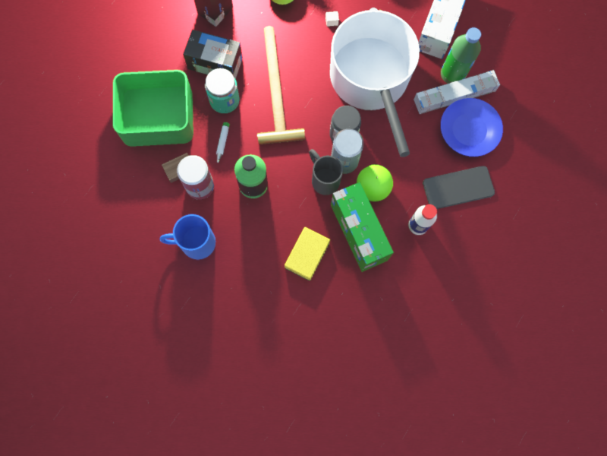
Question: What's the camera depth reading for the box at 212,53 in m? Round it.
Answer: Around 1.5 metres

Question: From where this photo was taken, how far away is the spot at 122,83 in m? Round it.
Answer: Around 1.5 metres

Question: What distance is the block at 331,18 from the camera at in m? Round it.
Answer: Around 1.6 metres

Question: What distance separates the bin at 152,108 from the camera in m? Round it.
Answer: Around 1.5 metres

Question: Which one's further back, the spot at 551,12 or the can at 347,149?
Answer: The spot at 551,12

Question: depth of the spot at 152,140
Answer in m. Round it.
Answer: Around 1.5 metres

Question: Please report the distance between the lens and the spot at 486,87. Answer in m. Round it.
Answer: Around 1.5 metres

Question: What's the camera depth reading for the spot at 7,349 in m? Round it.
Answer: Around 1.4 metres

